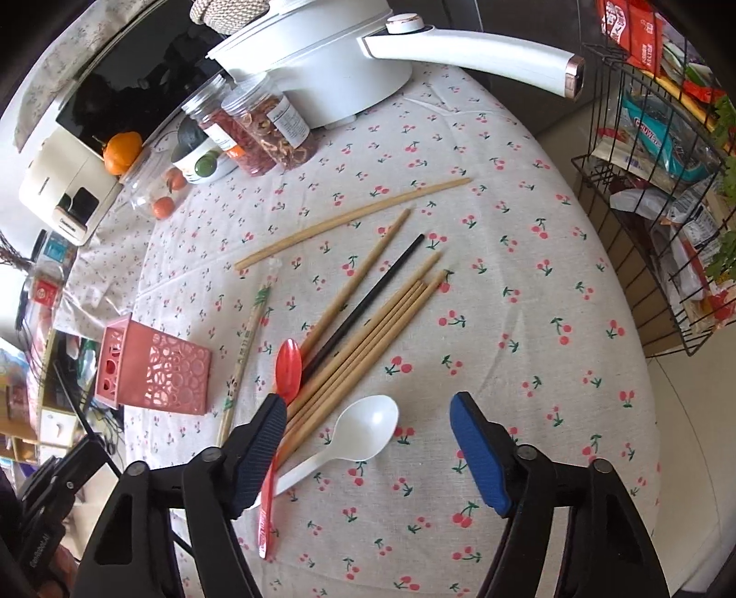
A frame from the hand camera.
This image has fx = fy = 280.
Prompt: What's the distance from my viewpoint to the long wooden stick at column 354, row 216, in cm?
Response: I'd say 22.9 cm.

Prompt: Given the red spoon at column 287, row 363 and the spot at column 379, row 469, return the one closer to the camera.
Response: That would be the spot at column 379, row 469.

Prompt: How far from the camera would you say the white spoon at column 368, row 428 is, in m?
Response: The depth is 0.172 m.

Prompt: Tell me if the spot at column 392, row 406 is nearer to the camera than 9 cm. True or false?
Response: False.

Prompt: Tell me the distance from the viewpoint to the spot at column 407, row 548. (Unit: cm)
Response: 13.8 cm.

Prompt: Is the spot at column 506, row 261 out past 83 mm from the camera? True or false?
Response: True.

